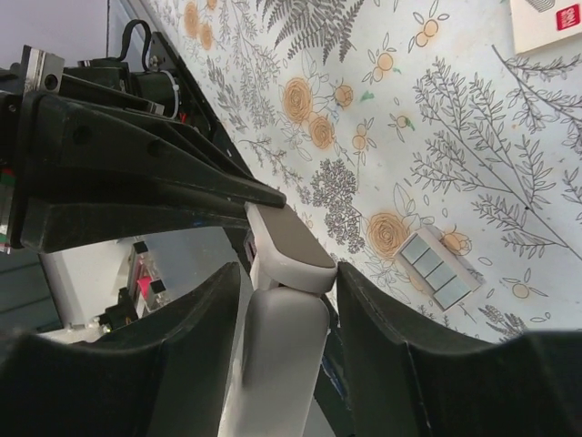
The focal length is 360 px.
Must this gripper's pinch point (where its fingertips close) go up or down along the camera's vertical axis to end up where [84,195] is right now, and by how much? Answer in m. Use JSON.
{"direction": "up", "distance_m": 0.031}

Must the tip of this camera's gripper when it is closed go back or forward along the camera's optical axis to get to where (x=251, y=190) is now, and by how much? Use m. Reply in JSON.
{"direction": "forward", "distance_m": 0.041}

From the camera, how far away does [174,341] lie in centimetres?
6.8

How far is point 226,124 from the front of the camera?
42.7cm

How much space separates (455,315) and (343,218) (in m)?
0.118

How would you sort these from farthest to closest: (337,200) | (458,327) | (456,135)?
(337,200)
(458,327)
(456,135)

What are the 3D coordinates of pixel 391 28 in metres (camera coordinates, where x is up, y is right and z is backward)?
(0.130, 0.067, -0.237)

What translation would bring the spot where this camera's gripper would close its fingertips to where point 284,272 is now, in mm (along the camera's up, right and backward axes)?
(1, -1, 17)

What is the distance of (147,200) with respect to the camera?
0.168 m

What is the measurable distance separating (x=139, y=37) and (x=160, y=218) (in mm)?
505

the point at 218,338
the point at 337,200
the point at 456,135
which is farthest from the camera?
the point at 337,200

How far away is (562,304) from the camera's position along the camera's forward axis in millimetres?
199

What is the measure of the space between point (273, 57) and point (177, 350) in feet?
1.054

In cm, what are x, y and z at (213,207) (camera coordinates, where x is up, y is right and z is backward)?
(0.8, -4.2, -19.2)

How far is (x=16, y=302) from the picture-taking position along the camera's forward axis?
6.415 ft

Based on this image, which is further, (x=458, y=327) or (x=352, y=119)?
(x=352, y=119)

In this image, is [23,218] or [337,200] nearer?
[23,218]

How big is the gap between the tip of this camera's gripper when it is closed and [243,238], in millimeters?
320

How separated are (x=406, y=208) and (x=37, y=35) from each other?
72.5 centimetres

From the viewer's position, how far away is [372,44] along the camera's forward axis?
0.251 m

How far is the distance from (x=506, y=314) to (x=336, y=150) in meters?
0.173

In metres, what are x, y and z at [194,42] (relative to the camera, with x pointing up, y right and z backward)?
(0.223, -0.121, -0.440)

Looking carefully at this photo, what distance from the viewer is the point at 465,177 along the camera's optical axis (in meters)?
0.224

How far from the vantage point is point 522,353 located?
0.035 metres

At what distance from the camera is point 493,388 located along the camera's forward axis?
4.0 centimetres

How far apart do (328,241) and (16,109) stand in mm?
256

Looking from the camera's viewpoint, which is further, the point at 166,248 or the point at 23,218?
the point at 166,248
